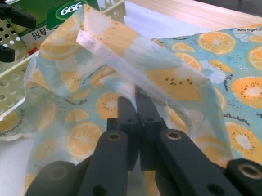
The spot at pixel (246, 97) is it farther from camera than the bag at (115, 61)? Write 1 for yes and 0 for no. 1
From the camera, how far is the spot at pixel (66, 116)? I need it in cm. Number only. 22.0
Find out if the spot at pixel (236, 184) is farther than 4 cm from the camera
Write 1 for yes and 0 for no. 1
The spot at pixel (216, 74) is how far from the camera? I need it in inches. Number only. 9.4
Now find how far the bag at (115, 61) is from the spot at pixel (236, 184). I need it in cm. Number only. 8.3
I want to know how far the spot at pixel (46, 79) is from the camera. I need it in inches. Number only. 6.6
